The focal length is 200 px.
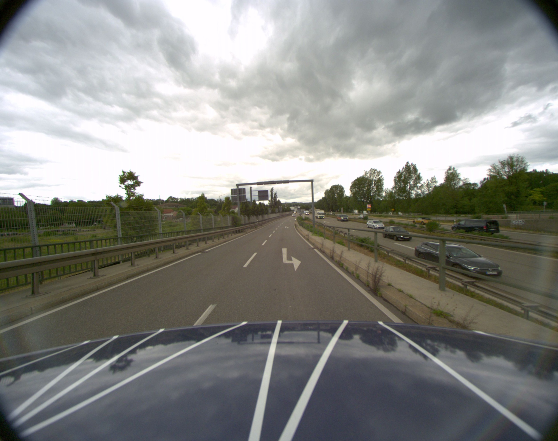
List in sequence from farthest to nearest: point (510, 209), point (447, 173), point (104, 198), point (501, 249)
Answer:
point (447, 173) → point (510, 209) → point (501, 249) → point (104, 198)

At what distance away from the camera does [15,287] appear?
439 cm

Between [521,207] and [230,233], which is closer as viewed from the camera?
[230,233]

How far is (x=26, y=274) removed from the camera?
3.98 meters

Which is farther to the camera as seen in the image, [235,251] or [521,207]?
[521,207]

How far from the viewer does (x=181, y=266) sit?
7.79 m

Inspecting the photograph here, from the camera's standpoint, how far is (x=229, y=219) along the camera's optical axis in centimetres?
2231

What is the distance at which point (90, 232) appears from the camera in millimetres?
6308

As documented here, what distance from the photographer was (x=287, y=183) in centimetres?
2915

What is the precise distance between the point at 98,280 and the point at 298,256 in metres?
7.01

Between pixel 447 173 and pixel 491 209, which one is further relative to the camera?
pixel 447 173

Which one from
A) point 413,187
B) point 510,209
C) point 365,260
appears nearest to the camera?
point 365,260

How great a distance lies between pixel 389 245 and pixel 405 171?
65013mm

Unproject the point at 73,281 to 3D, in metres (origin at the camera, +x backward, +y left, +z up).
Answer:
(-5.62, 5.94, -1.69)

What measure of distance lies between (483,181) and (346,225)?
124 ft

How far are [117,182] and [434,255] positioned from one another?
717 inches

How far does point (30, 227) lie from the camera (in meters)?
4.80

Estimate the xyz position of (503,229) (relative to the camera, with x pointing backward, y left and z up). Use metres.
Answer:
(-22.62, -25.84, -0.84)

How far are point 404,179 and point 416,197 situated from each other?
33.7 ft

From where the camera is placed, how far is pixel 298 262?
7.69 meters

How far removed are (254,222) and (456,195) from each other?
183ft

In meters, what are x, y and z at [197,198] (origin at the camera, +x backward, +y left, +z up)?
(-17.87, 7.49, 2.19)

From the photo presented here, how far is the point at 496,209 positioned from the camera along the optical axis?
48786 mm
